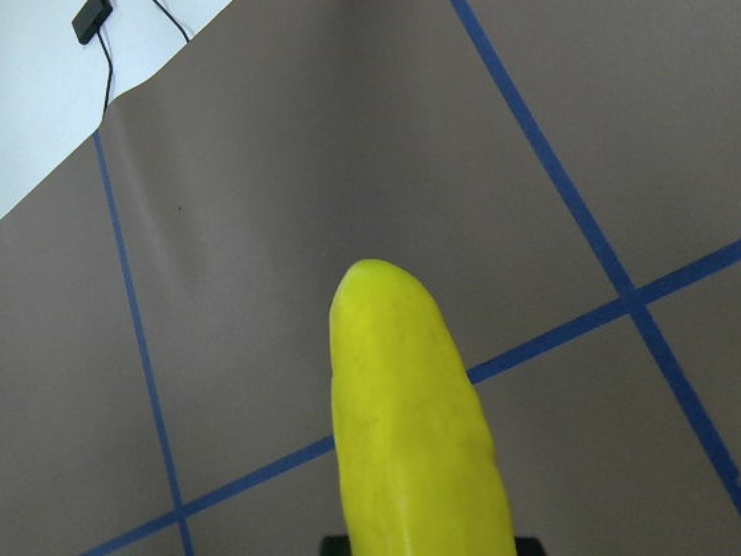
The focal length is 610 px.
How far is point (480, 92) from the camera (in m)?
0.418
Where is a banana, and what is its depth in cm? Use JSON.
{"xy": [420, 479], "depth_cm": 14.8}
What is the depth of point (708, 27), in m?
0.346
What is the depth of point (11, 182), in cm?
94.9
